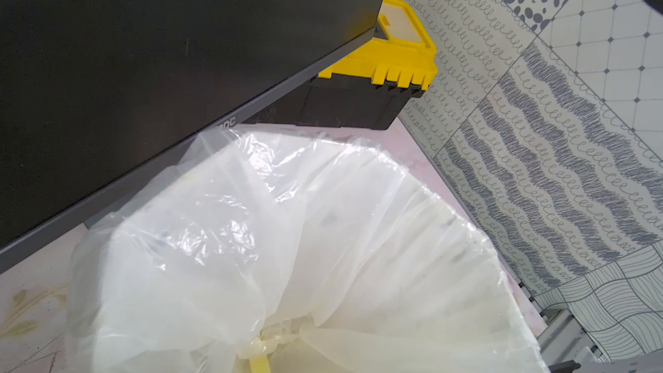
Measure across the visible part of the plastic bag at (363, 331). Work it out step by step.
Actual size ≈ 22.6 cm
Opposite edges: (69, 331), (529, 331)
Apparent size = 529 − 69 = 460 px
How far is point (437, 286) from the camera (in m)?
0.247
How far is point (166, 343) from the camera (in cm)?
14.6
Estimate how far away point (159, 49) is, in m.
0.207
